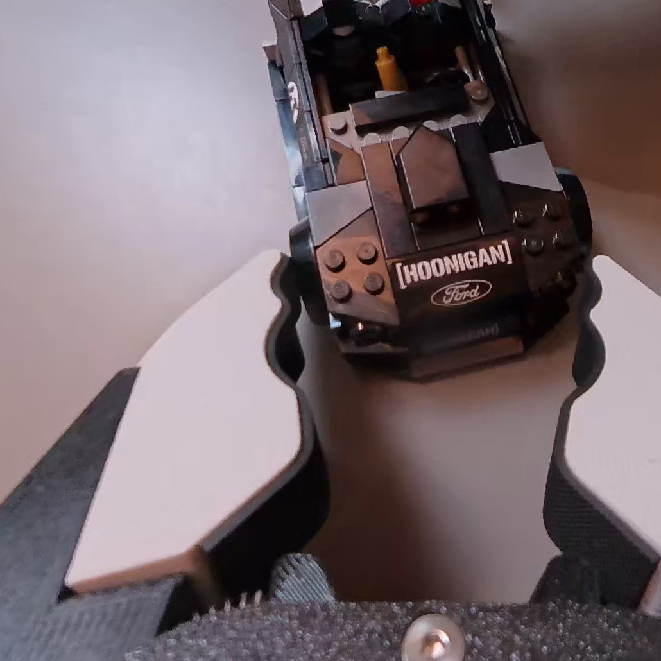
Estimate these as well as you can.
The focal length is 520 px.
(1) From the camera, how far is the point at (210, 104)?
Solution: 17.8 cm.
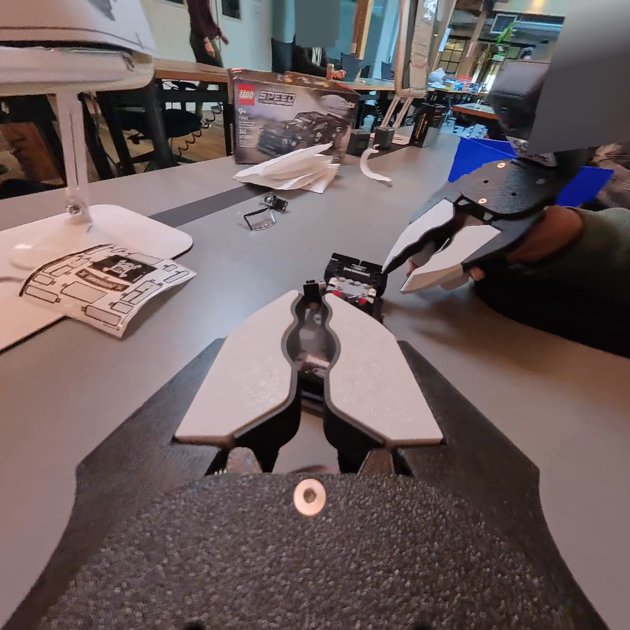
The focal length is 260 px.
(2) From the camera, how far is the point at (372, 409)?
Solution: 7.0 cm.
